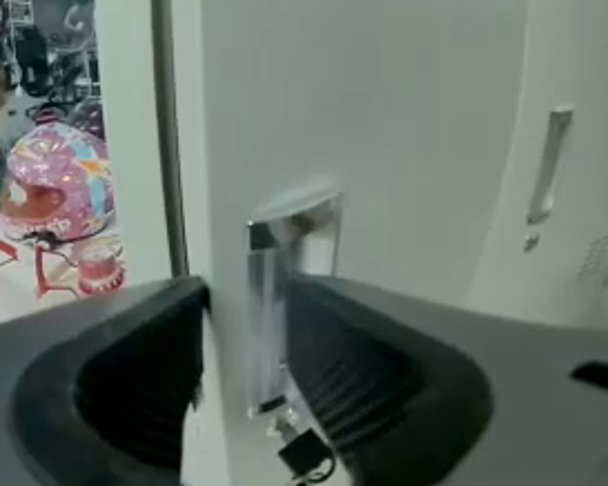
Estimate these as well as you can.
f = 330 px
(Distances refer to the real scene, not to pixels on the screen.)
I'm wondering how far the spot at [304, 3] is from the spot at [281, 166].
5.3 cm

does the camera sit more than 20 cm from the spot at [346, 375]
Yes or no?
no

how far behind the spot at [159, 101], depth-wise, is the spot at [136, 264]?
4.9 cm

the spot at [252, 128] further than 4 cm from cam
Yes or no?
yes

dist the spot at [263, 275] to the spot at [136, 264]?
13.0 cm

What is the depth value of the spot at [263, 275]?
11.5 cm

